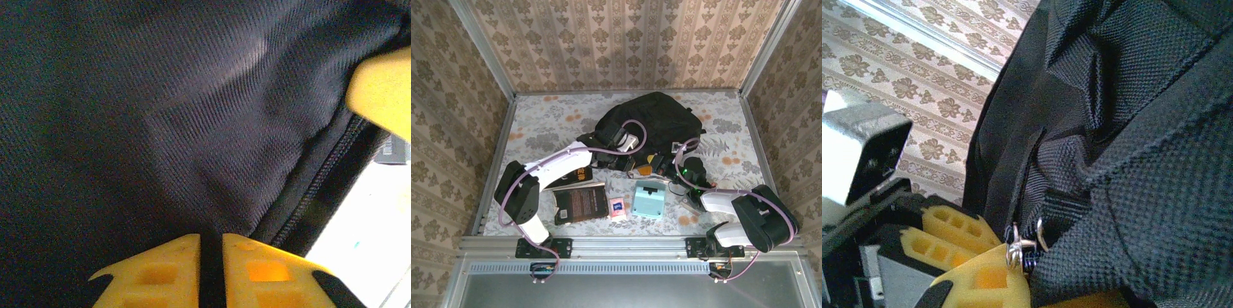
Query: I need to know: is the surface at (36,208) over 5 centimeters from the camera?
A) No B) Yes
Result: B
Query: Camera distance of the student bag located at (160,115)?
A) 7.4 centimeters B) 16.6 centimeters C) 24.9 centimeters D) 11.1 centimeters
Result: A
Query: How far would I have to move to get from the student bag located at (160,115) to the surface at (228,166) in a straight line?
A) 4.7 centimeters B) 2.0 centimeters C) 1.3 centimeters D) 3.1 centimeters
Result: D
